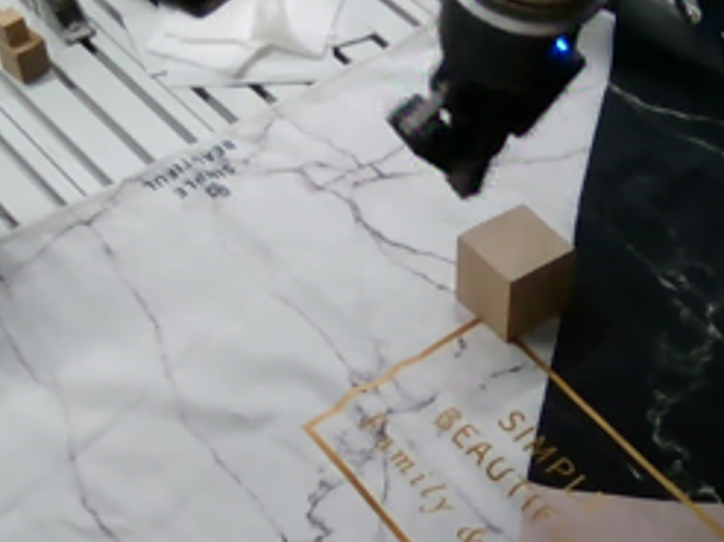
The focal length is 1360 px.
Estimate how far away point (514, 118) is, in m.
0.766
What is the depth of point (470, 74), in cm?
71.4
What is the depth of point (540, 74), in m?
0.701
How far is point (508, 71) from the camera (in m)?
0.694
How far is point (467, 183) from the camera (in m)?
0.813
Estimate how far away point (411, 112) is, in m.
0.730
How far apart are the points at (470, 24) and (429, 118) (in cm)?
6.7
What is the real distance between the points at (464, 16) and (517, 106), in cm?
8.7
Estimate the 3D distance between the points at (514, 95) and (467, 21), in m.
0.079
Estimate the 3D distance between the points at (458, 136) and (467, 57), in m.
0.089
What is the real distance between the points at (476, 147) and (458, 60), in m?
0.081
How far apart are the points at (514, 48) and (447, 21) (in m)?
0.041
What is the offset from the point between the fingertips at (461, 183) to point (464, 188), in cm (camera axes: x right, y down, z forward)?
0.2, 0.6, -1.3
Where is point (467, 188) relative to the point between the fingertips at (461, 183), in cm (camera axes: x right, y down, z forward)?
0.3, 0.7, -1.6
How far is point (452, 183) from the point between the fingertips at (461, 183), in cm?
2.0
